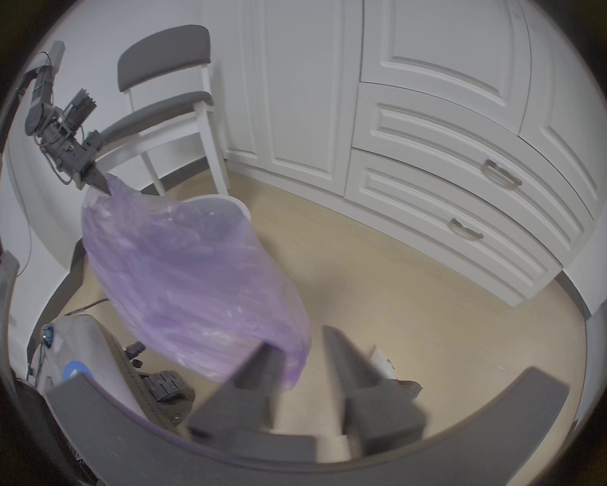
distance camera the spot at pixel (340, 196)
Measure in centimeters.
Roughly 57.9 cm.
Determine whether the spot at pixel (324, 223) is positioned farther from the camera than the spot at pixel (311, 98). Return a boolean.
True
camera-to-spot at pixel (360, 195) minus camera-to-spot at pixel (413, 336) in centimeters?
It's 19.3 cm farther away.
